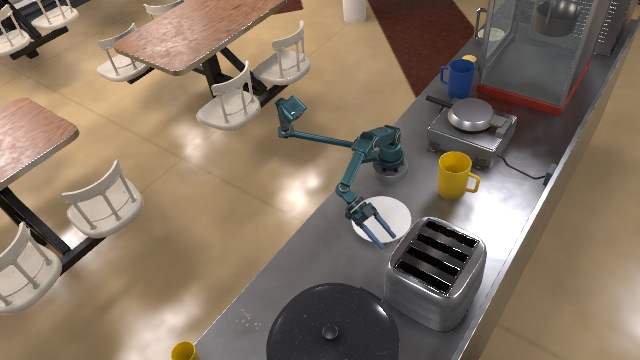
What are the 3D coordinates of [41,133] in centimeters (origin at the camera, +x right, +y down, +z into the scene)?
(-160.5, -26.8, 270.8)

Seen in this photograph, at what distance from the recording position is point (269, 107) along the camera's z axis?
3.909 m

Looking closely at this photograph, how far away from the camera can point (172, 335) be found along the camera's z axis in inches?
101.38

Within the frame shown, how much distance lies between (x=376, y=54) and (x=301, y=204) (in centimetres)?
185.9

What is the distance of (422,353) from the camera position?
1455 mm

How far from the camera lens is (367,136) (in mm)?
1636

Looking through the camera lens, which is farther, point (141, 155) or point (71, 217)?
point (141, 155)

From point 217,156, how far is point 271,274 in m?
2.006

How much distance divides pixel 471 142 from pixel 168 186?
225.8cm

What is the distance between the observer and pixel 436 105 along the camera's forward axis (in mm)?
2277

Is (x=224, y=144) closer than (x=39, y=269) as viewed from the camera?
No

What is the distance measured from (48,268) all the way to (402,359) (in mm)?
1905

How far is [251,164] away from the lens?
345.4 centimetres

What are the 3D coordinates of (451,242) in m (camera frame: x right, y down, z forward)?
(0.419, 0.199, 1.497)

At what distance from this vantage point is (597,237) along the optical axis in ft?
8.897

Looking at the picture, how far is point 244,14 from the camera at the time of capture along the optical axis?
3.461m

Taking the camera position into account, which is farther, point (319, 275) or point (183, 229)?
point (183, 229)

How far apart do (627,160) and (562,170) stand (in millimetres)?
1653

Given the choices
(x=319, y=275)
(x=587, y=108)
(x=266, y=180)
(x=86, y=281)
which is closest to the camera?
(x=319, y=275)

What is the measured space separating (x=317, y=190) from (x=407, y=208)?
55.70 inches

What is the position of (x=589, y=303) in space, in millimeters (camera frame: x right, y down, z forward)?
(1402, 642, 2445)

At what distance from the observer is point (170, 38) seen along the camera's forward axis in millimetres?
3329

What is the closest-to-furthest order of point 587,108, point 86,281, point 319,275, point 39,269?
point 319,275, point 587,108, point 39,269, point 86,281
